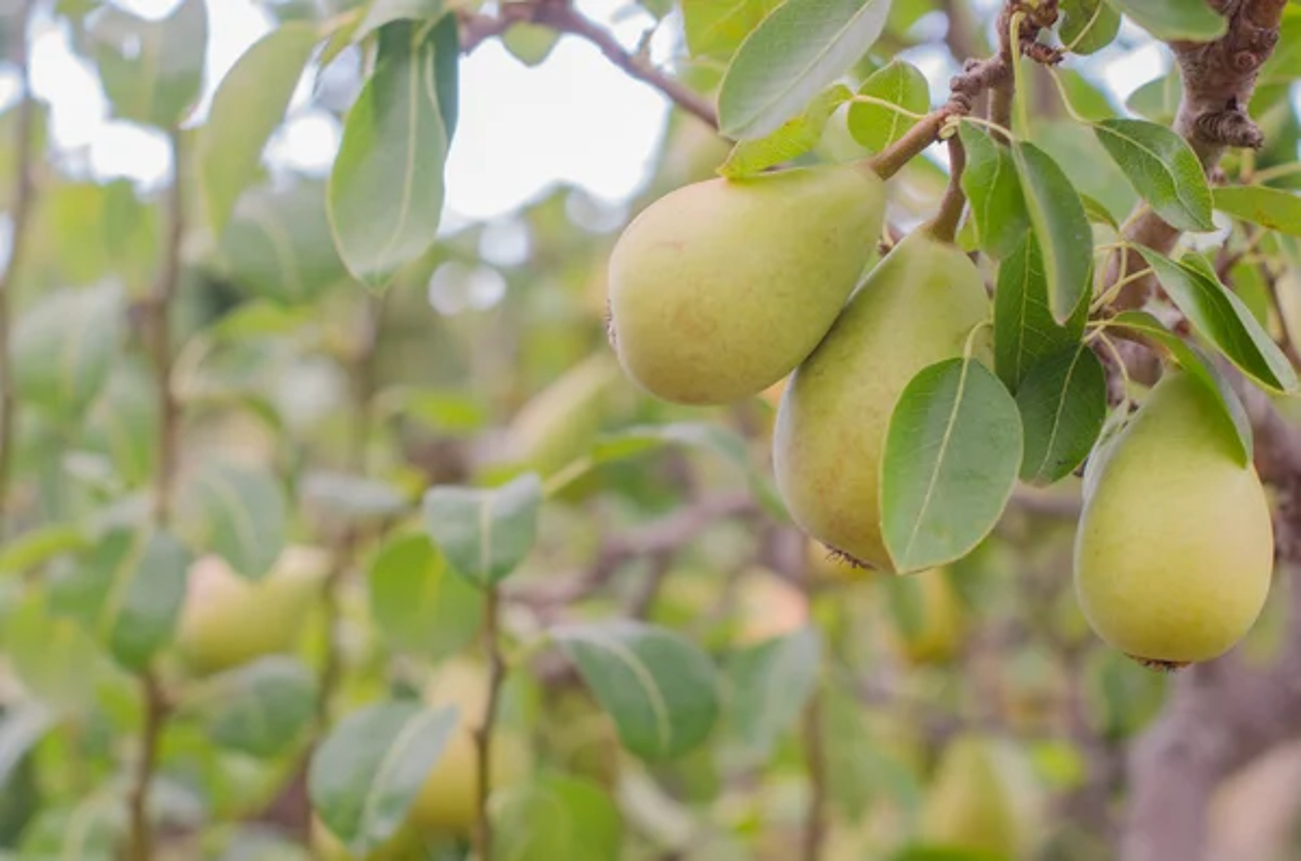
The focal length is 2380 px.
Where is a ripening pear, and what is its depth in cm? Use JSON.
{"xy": [868, 391], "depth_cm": 60.7}
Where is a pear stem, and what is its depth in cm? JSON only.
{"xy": [950, 196], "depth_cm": 63.3}
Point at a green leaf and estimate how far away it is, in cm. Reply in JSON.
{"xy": [391, 161], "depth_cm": 69.3}
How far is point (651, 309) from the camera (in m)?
0.610
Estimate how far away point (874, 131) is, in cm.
66.1
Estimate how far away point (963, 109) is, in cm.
61.0
